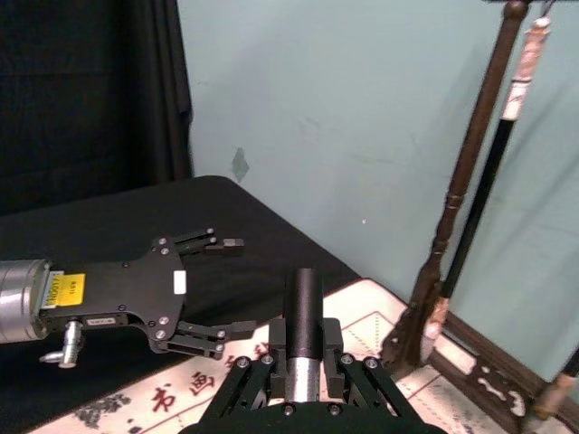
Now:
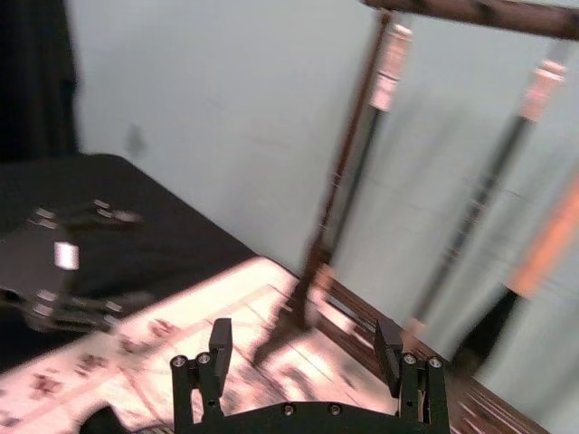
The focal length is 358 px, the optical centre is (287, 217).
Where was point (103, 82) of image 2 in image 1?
[212, 111]
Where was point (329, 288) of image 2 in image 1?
[443, 321]
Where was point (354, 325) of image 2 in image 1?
[476, 366]
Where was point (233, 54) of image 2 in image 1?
[333, 72]
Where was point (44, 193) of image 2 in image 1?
[163, 215]
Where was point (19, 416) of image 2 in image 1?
[140, 425]
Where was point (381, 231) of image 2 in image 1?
[507, 256]
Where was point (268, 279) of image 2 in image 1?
[375, 306]
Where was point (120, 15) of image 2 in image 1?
[227, 48]
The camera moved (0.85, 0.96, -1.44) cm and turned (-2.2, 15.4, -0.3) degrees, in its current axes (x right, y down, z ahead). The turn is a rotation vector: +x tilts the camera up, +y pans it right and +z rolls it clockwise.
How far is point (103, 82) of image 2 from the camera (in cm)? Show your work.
Match in image 1: (212, 111)
Lens distortion: small
With the camera's turn undone = (212, 111) rotated by (2.2, -15.4, 0.3) degrees = (102, 83)
Parallax in x = 102 - 103 = -1 px, too small to triangulate
Estimated depth ≈ 71.9 cm
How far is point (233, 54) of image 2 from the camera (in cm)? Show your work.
Match in image 1: (333, 72)
Lens distortion: small
With the camera's turn undone = (333, 72) rotated by (2.2, -15.4, 0.3) degrees = (237, 55)
Parallax in x = 237 - 233 = 4 px, too small to triangulate
Estimated depth ≈ 48.0 cm
